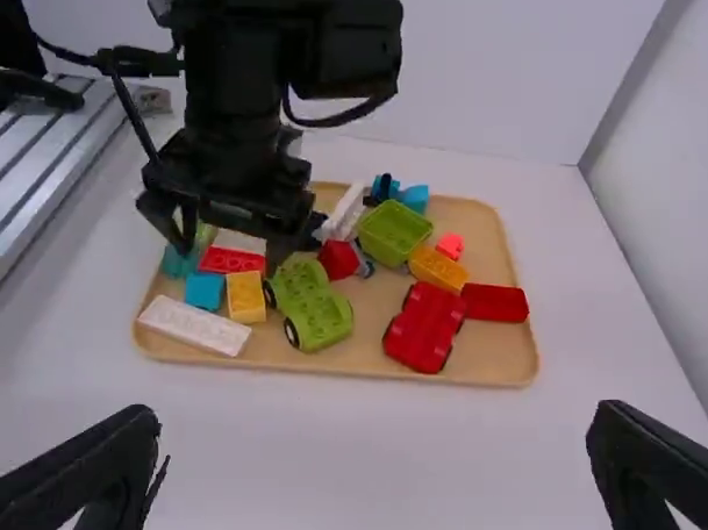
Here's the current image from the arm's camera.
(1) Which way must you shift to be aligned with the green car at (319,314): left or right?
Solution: left
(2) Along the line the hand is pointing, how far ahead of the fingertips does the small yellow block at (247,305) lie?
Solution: 29.1 cm
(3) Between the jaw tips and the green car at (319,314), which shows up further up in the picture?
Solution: the green car at (319,314)
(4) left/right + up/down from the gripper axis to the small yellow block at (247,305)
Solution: left 11.9 cm, down 14.8 cm
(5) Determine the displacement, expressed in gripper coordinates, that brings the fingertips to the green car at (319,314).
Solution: left 5.2 cm, down 15.5 cm, forward 28.7 cm
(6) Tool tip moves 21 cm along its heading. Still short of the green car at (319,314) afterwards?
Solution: yes
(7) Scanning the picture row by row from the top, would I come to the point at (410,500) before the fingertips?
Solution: no
